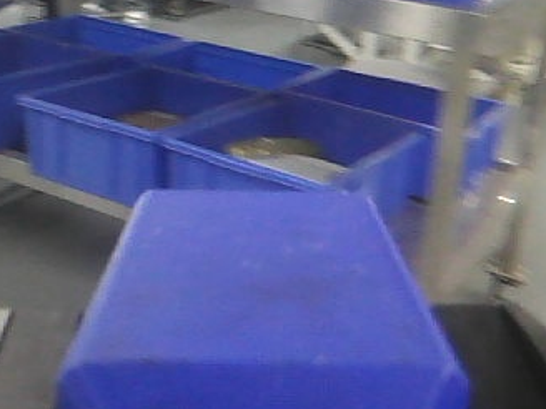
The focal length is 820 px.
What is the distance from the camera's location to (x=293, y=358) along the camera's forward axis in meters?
0.08

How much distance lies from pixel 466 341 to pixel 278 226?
3.2cm

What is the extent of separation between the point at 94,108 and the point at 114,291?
1893 mm

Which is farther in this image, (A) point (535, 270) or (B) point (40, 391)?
(A) point (535, 270)

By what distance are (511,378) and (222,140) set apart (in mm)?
1578

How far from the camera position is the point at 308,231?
109mm

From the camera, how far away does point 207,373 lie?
3.18 inches

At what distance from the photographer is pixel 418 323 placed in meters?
0.09

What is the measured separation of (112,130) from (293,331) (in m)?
1.60

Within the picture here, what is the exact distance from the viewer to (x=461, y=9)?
4.039 ft

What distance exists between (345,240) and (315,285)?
1.3cm

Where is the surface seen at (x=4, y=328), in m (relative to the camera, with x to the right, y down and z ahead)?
(-0.034, 0.016, 0.105)

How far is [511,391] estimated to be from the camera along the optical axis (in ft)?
0.37

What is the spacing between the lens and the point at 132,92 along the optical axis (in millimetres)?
2000

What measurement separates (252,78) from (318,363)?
6.560ft

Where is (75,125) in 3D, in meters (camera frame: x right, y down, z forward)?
(-0.416, -0.167, 1.723)

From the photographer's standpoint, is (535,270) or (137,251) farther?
(535,270)

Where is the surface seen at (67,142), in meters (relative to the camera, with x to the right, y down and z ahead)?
(-0.442, -0.134, 1.759)

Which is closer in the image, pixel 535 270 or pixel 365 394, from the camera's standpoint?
pixel 365 394

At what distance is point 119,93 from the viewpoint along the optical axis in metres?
1.97

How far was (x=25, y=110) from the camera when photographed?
1.81 meters
